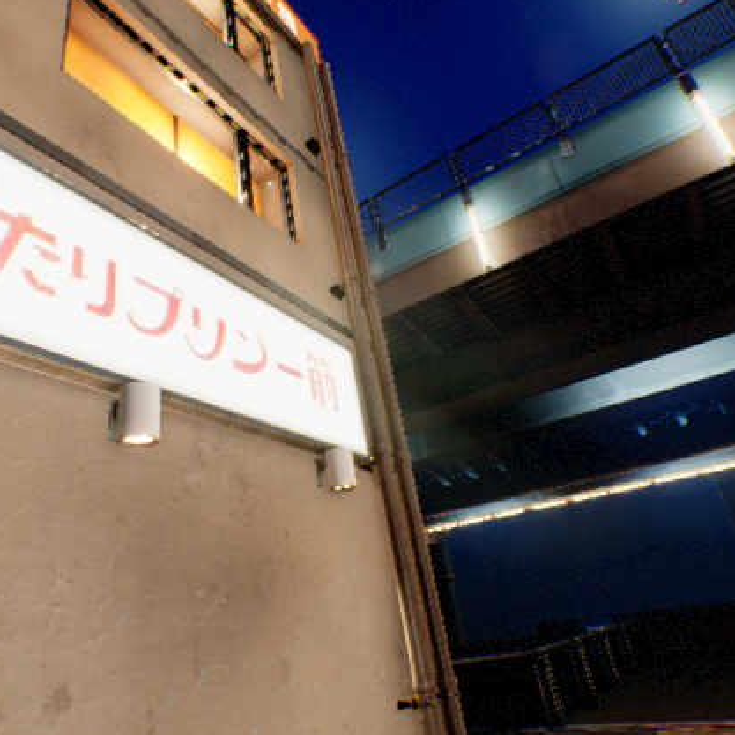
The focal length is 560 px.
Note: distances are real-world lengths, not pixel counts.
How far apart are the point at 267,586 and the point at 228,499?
0.82 metres

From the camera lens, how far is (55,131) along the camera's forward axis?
174 inches

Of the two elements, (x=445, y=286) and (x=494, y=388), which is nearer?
(x=445, y=286)

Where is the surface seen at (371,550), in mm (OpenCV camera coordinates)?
(4, 2099, 6558)

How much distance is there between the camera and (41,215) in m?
3.73

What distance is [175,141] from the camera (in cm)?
696

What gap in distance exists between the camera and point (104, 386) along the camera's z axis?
3889 millimetres

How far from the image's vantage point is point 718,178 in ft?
42.6

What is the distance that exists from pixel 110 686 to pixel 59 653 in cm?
42

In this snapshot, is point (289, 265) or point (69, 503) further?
point (289, 265)

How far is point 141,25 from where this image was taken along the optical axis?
6.14 meters

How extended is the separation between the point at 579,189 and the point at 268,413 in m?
11.0

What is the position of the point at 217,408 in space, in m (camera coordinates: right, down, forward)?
(-1.30, 0.35, 4.70)

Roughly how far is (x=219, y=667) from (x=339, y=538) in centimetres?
216

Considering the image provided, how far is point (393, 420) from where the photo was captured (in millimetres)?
7595

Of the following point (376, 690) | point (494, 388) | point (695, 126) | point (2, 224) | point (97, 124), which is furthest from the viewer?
point (494, 388)

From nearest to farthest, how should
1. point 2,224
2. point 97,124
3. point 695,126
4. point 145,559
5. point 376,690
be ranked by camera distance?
point 2,224, point 145,559, point 97,124, point 376,690, point 695,126

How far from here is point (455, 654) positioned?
20.2m

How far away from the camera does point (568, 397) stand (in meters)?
21.2

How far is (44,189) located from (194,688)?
12.2 feet

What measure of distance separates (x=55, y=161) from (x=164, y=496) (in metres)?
2.86

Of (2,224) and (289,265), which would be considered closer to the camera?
(2,224)

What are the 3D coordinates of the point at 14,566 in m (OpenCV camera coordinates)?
(-2.03, 1.15, 3.04)
